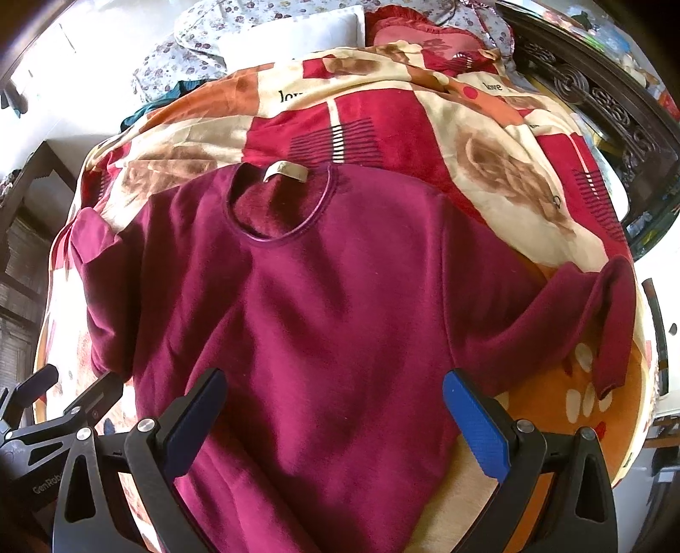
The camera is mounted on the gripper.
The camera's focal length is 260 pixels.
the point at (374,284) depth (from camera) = 8 inches.
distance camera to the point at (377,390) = 7 inches.
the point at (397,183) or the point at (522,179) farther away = The point at (522,179).
